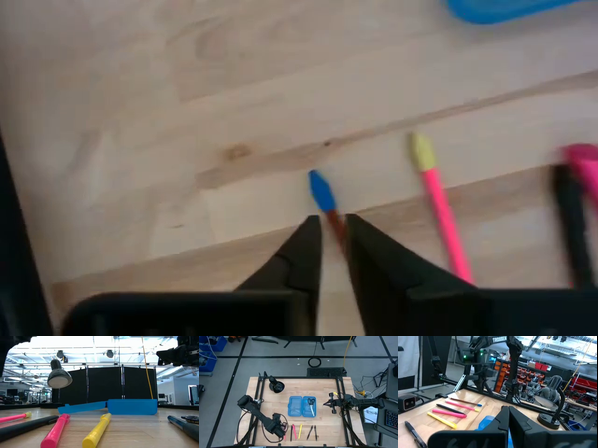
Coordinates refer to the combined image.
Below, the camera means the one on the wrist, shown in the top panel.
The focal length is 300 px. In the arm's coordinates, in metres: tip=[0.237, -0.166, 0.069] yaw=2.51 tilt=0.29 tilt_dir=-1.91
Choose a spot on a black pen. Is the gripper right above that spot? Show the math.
Black pen: at (570, 219)
Spot straight below the gripper: (328, 191)
Offset right in the image ~ 0.141 m
Offset up in the image ~ -0.015 m
Image right, in the arm's axes = (cos(yaw), sin(yaw)) = (cos(2.51), sin(2.51)) = (-0.807, 0.590)
Image up, in the arm's axes = (-sin(yaw), cos(yaw)) = (-0.590, -0.807)
Move = offset right * image right + offset up * image up = 0.141 * (-0.807, 0.590) + (-0.015) * (-0.590, -0.807) = (-0.105, 0.095) m
New position = tip + move = (0.237, -0.166) + (-0.105, 0.095) = (0.132, -0.071) m
Length of the move = sqrt((-0.105)**2 + 0.095**2) = 0.142 m
Lined up (within 0.02 m)? 0.142 >= 0.02, so no
